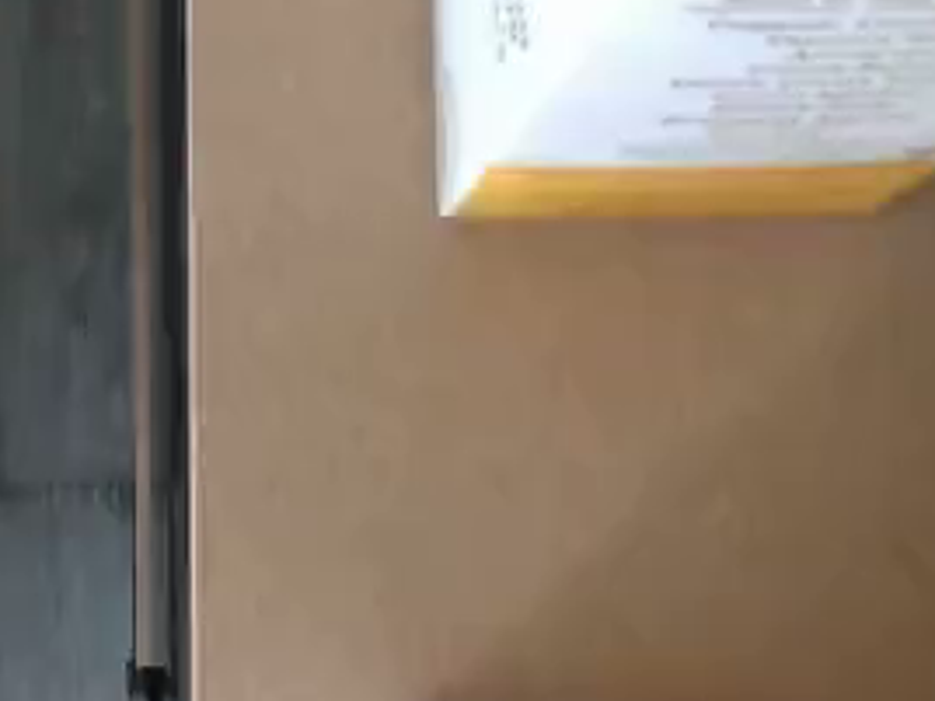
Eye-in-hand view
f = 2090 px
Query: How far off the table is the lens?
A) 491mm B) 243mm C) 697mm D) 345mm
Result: B)
